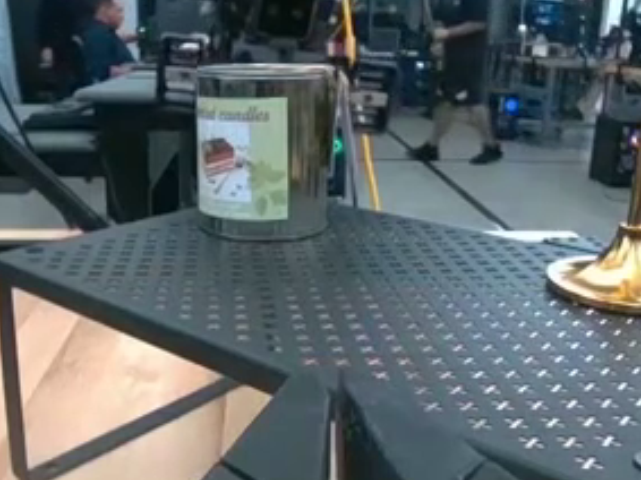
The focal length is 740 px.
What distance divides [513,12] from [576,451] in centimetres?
564.2

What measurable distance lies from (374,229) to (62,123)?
992 mm

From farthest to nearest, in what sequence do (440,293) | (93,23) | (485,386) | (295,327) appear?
(93,23), (440,293), (295,327), (485,386)

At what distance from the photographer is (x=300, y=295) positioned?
0.33 m

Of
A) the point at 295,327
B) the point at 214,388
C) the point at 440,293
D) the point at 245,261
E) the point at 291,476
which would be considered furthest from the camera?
the point at 214,388

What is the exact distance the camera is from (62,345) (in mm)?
588

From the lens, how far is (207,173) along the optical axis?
41.0 cm

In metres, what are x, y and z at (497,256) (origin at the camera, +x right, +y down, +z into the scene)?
(0.091, 0.009, 0.392)

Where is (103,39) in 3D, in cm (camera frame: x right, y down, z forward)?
(-134.5, -123.1, 449.4)

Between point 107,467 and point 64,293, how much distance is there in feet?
0.48

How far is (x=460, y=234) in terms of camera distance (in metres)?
0.43

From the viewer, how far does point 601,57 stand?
5.42 meters

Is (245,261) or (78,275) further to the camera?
(245,261)

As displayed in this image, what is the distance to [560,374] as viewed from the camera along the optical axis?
0.846ft

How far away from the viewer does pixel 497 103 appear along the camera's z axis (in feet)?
18.51

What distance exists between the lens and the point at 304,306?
313 mm

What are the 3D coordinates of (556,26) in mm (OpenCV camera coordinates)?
(1653, -1509, 5413)

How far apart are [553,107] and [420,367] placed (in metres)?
5.73

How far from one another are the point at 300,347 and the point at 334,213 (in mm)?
210

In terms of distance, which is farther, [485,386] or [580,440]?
[485,386]

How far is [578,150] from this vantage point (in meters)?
5.94

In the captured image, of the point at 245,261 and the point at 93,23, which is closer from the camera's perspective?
the point at 245,261

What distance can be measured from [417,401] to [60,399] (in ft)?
1.13
